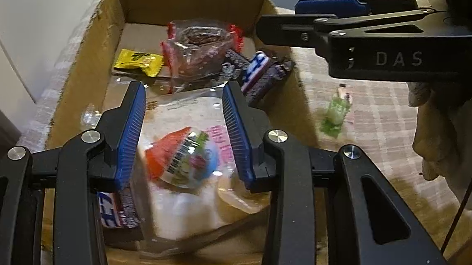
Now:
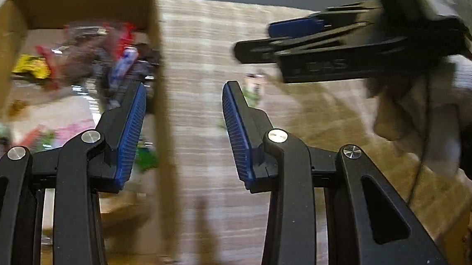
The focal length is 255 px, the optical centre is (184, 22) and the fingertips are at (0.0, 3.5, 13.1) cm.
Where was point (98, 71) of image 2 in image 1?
[229, 73]
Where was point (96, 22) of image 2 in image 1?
[207, 22]
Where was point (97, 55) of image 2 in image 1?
[228, 57]
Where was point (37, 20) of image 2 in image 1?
[134, 14]
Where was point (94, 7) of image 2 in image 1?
[203, 7]
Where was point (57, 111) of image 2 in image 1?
[187, 113]
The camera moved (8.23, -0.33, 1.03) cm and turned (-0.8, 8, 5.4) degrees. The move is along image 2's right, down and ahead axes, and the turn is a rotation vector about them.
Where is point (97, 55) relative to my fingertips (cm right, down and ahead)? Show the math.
Same point in image 1: (228, 57)
Lens distortion: small
With the camera's turn undone = (228, 57) rotated by (0.8, -8, -5.4) degrees = (195, 50)
Disparity in x = 195 − 97 = 98 px
Pixels from centre = 195 − 184 = 11 px
Depth = (focal length × move right − pixels from centre × move ahead) ÷ disparity = (255 × 8.23 − 11 × 1.03) ÷ 98 = (2098.65 − 11.33) ÷ 98 = 2087.32 ÷ 98 = 21.3 cm
Right of the camera ≈ -7.6 cm
Down from the camera ≈ 2.9 cm
From the fingertips = (right, down, depth) − fingertips = (-7.6, 2.9, 21.3) − (0.0, 3.5, 13.1) = (-7.6, -0.6, 8.2) cm
Would closing now pinch that exact spot? no
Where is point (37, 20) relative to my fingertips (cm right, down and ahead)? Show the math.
Same point in image 1: (134, 14)
Lens distortion: too large to triangulate
Estimated depth ≈ 27.3 cm
Right of the camera ≈ -17.7 cm
Down from the camera ≈ -0.3 cm
From the fingertips = (right, down, depth) − fingertips = (-17.7, -0.3, 27.3) − (0.0, 3.5, 13.1) = (-17.7, -3.8, 14.2) cm
Would closing now pinch that exact spot? no
